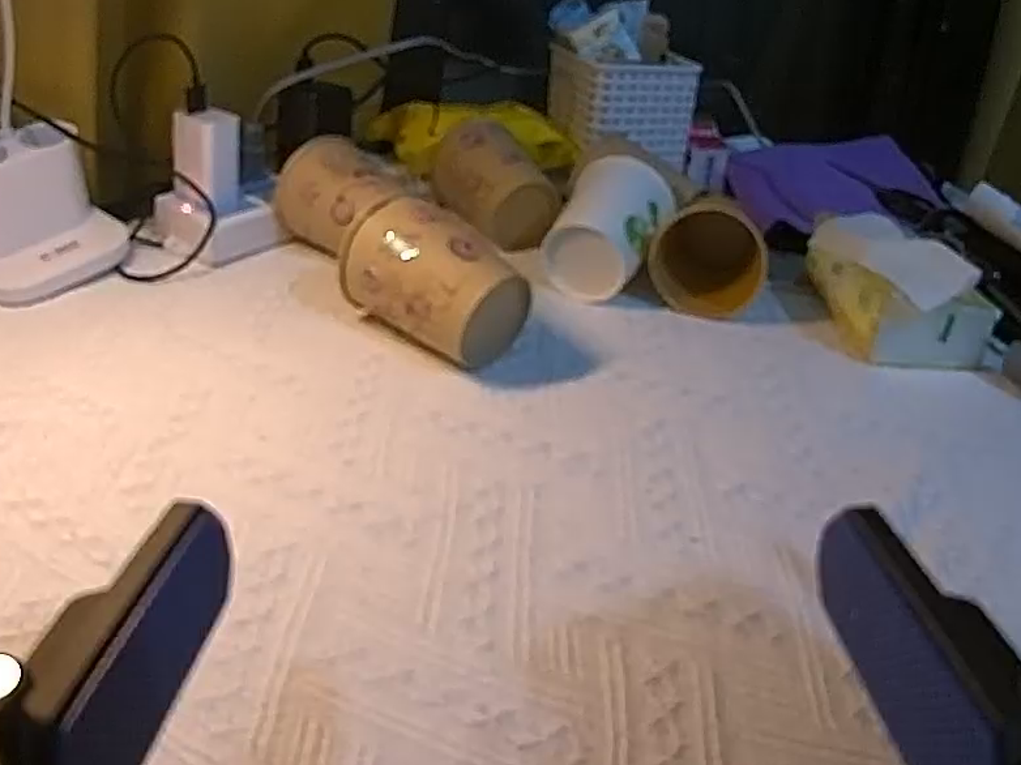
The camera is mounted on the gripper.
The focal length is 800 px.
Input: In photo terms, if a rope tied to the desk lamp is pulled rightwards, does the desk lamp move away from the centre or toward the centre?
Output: Toward the centre.
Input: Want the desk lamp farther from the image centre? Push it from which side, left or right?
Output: Right.
